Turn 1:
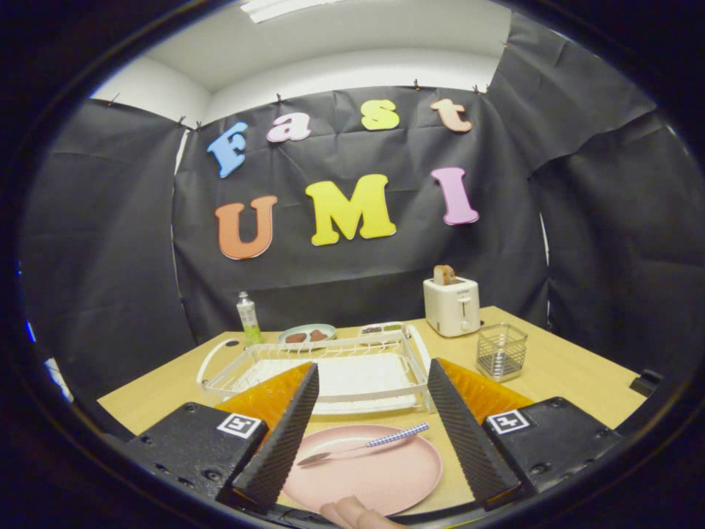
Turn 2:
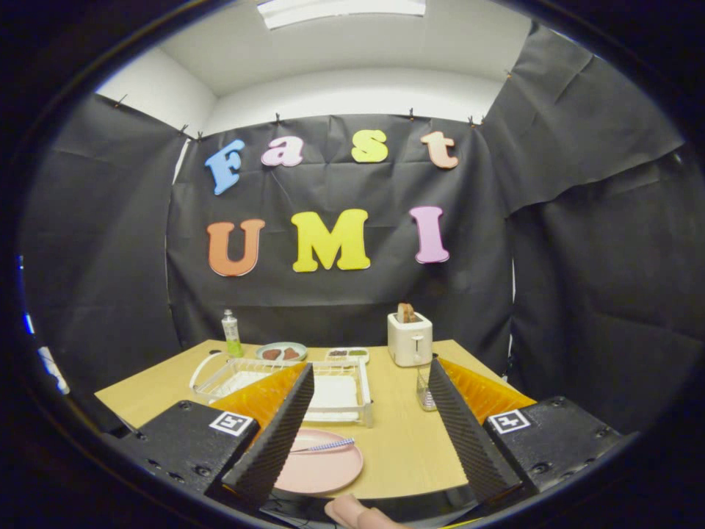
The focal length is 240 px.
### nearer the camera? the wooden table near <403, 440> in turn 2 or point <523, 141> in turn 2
wooden table near <403, 440> in turn 2

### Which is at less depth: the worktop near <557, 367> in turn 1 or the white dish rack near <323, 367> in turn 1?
worktop

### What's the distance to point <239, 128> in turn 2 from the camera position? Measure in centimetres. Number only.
109.1

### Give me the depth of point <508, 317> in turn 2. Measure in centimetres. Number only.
98.5

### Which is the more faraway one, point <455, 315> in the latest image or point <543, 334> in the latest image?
point <455, 315> in the latest image

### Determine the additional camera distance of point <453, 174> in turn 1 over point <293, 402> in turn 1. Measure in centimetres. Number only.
83.0

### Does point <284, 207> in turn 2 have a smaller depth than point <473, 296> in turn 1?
no

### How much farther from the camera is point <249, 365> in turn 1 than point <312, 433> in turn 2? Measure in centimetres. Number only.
18.6

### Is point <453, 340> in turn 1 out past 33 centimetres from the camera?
yes

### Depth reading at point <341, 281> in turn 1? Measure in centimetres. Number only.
94.6

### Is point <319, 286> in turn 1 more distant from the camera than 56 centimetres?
yes

